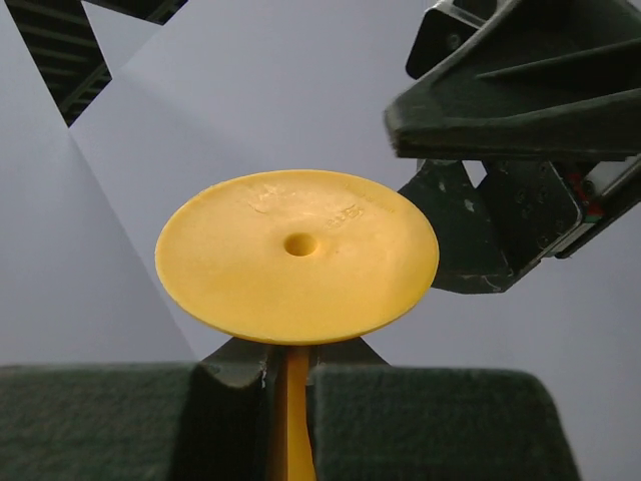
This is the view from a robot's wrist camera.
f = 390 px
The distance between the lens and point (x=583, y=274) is 498 millimetres.
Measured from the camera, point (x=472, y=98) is 102 millimetres away.
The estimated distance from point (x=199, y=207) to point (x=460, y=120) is 77 millimetres.
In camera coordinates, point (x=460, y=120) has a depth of 96 millimetres.
